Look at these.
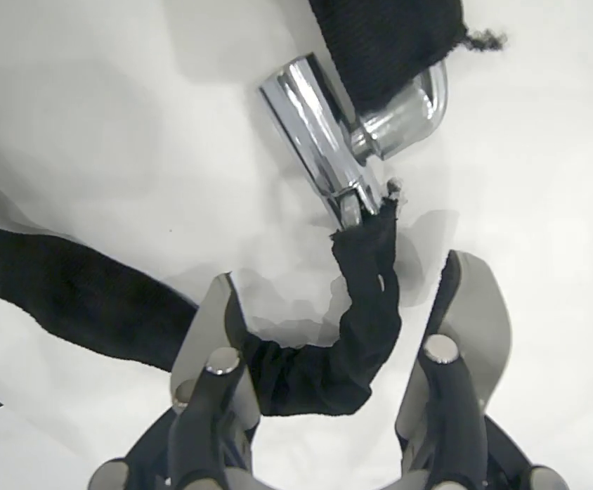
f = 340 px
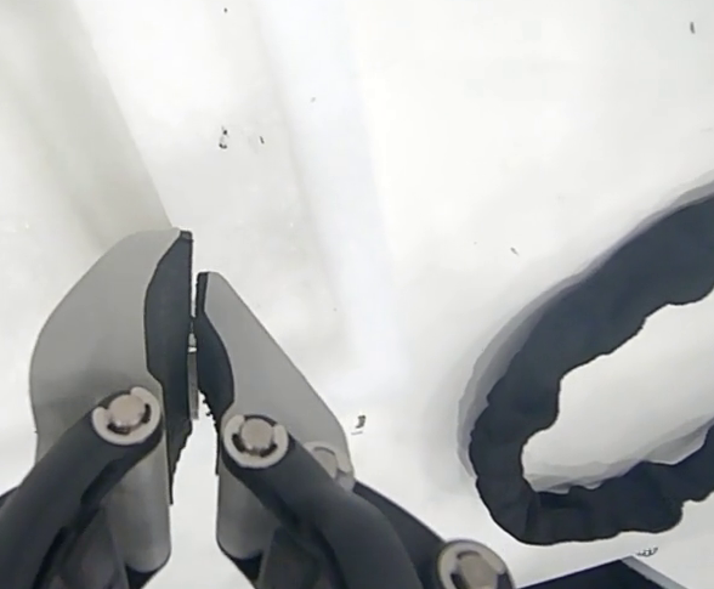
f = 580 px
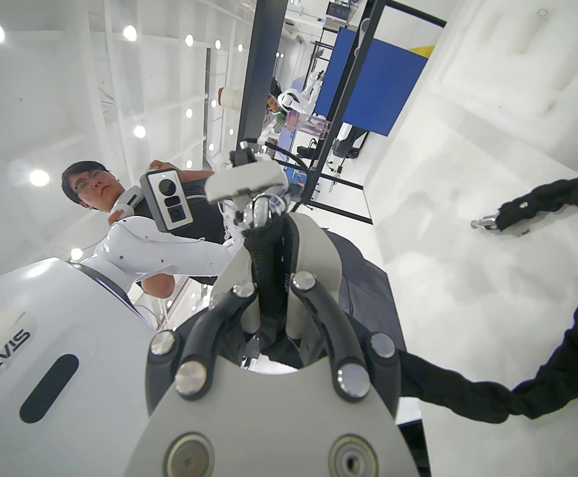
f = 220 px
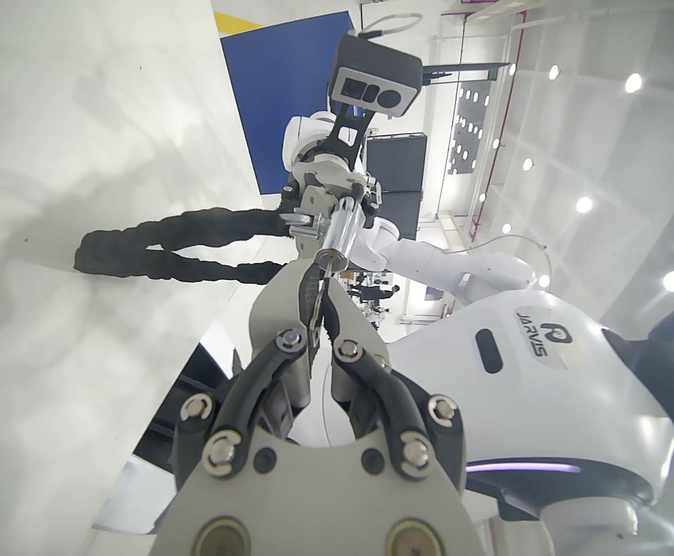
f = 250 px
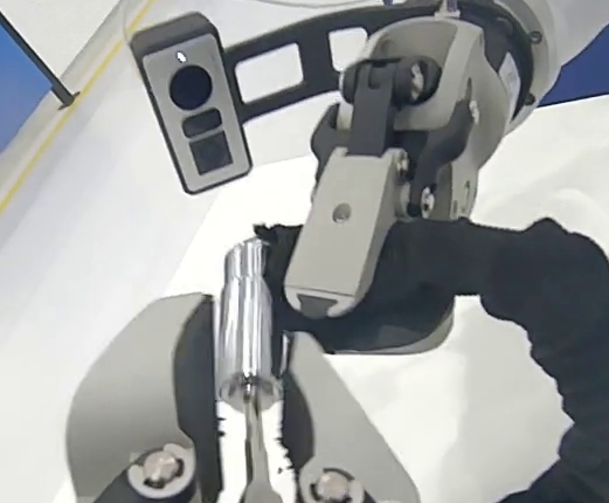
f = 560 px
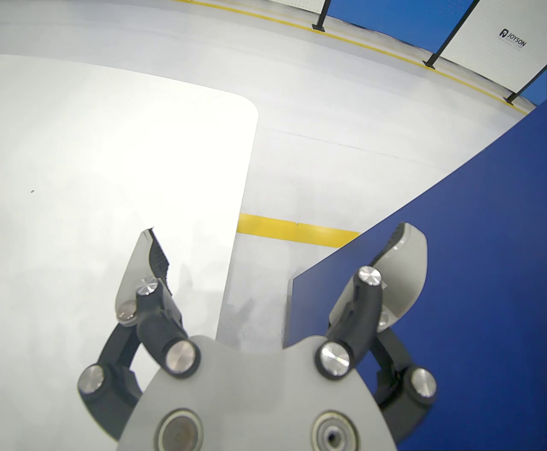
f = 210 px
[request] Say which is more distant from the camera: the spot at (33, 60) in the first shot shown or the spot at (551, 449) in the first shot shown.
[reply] Of the spot at (33, 60) in the first shot shown and the spot at (551, 449) in the first shot shown, the one farther from the camera is the spot at (551, 449) in the first shot shown.
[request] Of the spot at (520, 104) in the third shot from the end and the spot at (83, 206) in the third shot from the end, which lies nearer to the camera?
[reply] Of the spot at (520, 104) in the third shot from the end and the spot at (83, 206) in the third shot from the end, the lower depth value goes to the spot at (83, 206) in the third shot from the end.
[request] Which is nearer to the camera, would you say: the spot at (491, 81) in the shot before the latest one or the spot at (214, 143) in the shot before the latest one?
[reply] When the spot at (491, 81) in the shot before the latest one and the spot at (214, 143) in the shot before the latest one are compared by distance to the camera, the closer is the spot at (491, 81) in the shot before the latest one.
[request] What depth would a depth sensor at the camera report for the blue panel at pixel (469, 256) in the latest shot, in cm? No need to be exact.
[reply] The blue panel at pixel (469, 256) in the latest shot is at a depth of 18 centimeters.
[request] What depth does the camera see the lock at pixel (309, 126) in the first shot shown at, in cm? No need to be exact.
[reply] The camera's distance to the lock at pixel (309, 126) in the first shot shown comes out to 9 centimeters.
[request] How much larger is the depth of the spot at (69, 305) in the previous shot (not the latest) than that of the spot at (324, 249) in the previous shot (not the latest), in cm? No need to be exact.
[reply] How much farther the spot at (69, 305) in the previous shot (not the latest) is than the spot at (324, 249) in the previous shot (not the latest) from the camera: 169 centimeters.
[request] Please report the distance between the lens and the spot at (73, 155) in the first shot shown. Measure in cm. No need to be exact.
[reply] Along the camera's viewing axis, the spot at (73, 155) in the first shot shown is 12 centimeters out.
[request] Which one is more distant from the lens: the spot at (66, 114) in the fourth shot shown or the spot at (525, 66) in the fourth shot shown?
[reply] From the camera's viewpoint, the farther of the spot at (66, 114) in the fourth shot shown and the spot at (525, 66) in the fourth shot shown is the spot at (525, 66) in the fourth shot shown.
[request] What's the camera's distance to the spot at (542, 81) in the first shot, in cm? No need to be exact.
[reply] From the look of it, the spot at (542, 81) in the first shot is 9 centimeters from the camera.
